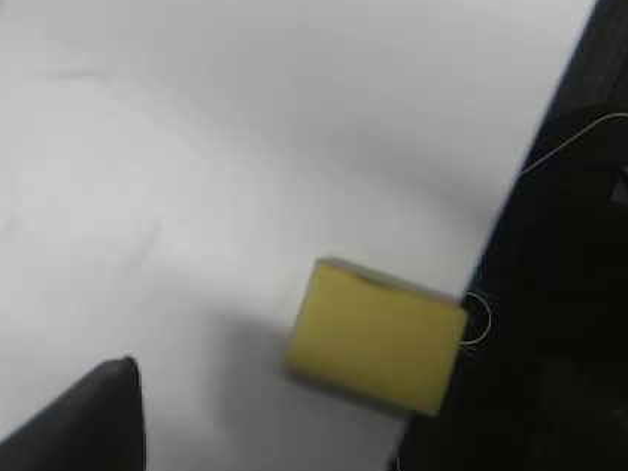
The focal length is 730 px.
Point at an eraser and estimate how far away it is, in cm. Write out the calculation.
Pixel: (378, 337)
Edges: (300, 311), (452, 363)
Apparent span = sqrt((452 - 300)^2 + (363 - 311)^2) = 161 px
True span ≈ 3.1 cm
Distance = focal length * true span / apparent span = 730 * 3.1 / 161 = 14.1 cm
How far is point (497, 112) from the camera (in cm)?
15.2
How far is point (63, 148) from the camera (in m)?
0.15
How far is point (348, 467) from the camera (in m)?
0.15
